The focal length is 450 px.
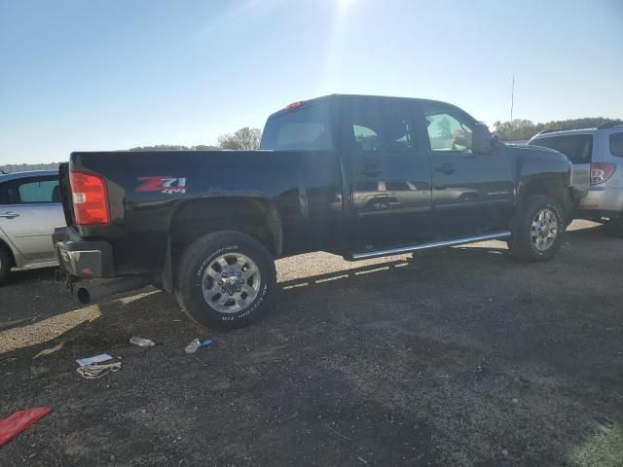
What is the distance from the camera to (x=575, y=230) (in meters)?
9.38

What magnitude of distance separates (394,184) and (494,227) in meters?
1.91

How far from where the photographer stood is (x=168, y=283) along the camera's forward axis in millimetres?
3809

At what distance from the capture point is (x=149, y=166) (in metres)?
3.54

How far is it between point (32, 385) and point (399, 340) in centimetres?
274

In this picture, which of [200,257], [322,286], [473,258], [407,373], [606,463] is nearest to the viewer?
[606,463]

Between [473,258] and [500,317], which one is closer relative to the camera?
[500,317]

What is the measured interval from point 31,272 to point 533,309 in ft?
22.7

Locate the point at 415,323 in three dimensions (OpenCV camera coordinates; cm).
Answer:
(94, 81, 404)

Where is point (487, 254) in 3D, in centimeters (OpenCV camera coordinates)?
(275, 33, 700)

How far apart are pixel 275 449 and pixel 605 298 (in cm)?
393

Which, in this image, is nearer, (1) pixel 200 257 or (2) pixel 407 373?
(2) pixel 407 373

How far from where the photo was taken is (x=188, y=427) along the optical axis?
2533mm

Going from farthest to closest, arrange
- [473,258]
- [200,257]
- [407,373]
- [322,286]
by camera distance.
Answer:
1. [473,258]
2. [322,286]
3. [200,257]
4. [407,373]

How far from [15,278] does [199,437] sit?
5.52m

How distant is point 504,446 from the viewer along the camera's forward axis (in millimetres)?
2266

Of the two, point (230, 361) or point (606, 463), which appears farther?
point (230, 361)

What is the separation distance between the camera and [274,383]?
301cm

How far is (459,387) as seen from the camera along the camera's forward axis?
2855 millimetres

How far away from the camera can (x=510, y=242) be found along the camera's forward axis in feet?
20.2

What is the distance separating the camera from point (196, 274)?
379 centimetres

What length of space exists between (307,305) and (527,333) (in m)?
2.09

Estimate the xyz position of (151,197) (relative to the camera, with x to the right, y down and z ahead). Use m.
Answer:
(-1.28, -0.28, 3.57)
